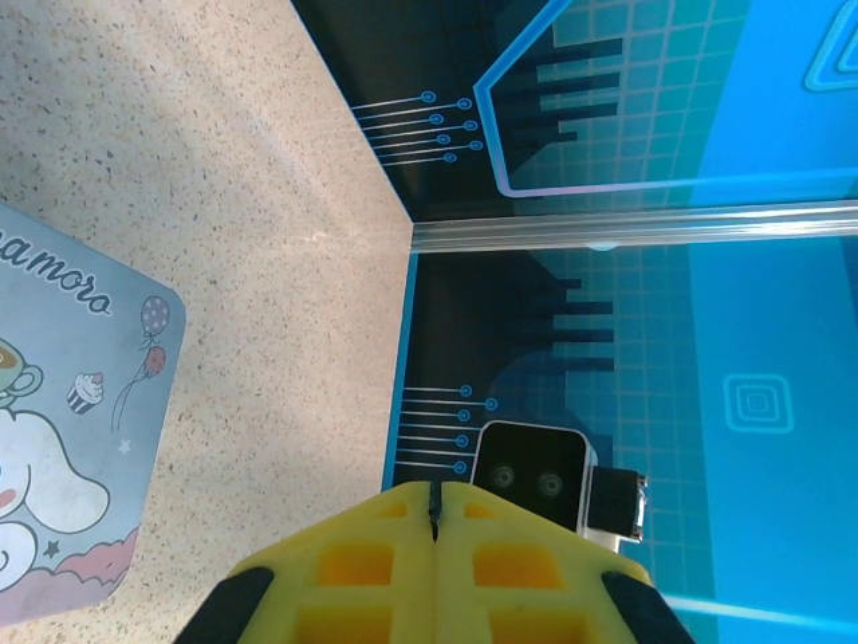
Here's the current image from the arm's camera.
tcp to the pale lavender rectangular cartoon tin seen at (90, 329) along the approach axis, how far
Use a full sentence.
Counting only the direction the gripper points, the pale lavender rectangular cartoon tin seen at (90, 329) is ahead of the jaw tips by 10.2 cm.

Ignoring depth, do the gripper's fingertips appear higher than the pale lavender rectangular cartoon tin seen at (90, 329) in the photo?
No.

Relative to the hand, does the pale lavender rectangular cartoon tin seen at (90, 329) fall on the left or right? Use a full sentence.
Horizontally, the pale lavender rectangular cartoon tin seen at (90, 329) is offset from the gripper to the left.

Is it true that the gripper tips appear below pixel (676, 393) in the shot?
Yes.

